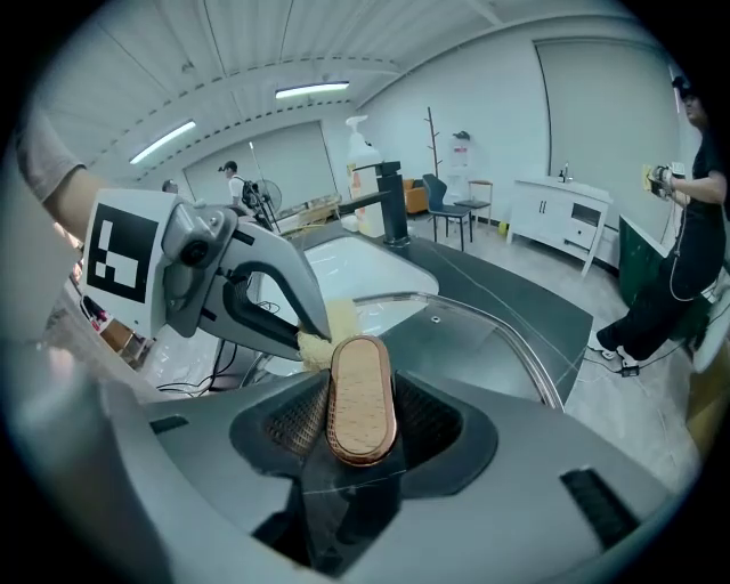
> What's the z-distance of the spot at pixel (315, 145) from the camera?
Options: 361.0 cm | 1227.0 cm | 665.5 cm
361.0 cm
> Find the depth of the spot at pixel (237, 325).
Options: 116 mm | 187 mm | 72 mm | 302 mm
116 mm
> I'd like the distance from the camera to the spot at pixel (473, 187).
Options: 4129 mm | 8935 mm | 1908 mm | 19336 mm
1908 mm
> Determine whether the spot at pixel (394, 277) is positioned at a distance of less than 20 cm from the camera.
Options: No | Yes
No
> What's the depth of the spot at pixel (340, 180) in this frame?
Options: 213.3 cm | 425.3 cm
425.3 cm
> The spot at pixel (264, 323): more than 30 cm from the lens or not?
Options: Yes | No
No
